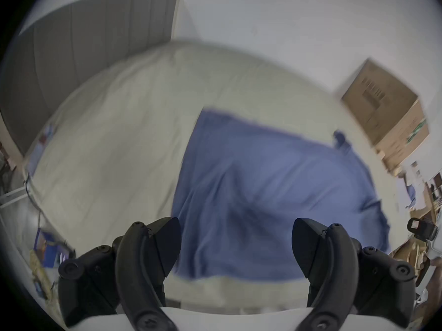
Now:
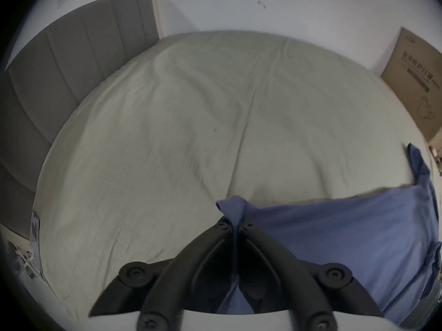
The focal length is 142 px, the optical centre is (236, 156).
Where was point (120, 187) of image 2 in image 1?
[160, 99]
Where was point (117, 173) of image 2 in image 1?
[158, 95]
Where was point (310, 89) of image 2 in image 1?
[263, 87]
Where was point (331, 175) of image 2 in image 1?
[261, 115]
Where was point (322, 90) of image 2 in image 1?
[271, 89]
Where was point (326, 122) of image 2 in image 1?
[266, 100]
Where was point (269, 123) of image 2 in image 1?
[235, 93]
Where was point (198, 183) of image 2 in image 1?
[201, 103]
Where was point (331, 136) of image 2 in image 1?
[266, 105]
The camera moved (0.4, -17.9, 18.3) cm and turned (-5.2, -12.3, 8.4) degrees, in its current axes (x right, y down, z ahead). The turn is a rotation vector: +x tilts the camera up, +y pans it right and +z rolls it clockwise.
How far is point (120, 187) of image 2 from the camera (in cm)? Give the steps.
In image 1: (160, 99)
Lens distortion: too large to triangulate
Depth ≈ 13.2 cm
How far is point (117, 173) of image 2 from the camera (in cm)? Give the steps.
In image 1: (158, 95)
Lens distortion: too large to triangulate
Depth ≈ 14.1 cm
